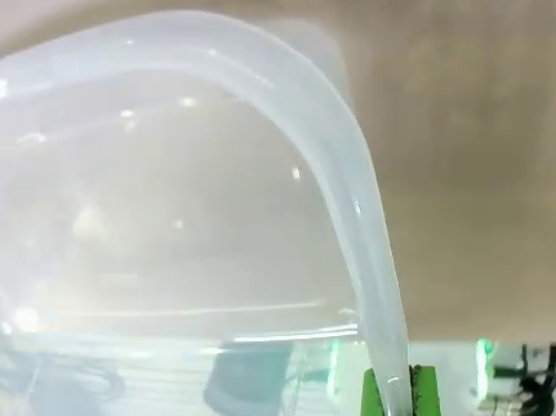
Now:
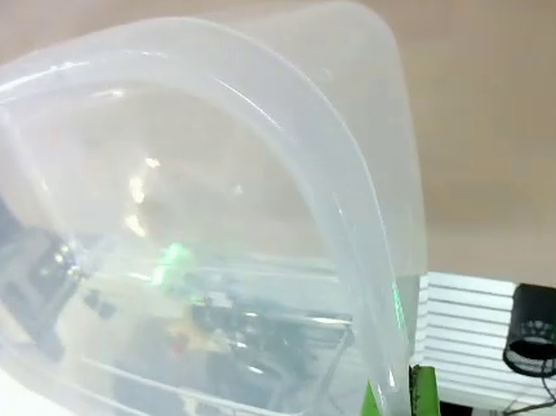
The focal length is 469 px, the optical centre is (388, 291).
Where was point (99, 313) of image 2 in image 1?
out of view
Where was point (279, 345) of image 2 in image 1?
out of view
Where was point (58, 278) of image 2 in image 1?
out of view
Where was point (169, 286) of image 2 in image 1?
out of view
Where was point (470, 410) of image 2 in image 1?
out of view
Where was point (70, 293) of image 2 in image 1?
out of view
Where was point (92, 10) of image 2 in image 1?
out of view
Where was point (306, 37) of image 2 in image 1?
out of view
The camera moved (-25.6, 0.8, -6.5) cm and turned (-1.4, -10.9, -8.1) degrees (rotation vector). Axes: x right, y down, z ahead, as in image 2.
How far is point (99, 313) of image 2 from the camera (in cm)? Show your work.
Same point in image 1: out of view, so can't triangulate
Depth ≈ 26.4 cm
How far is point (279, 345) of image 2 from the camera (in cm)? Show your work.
Same point in image 1: out of view, so can't triangulate
Depth ≈ 25.5 cm
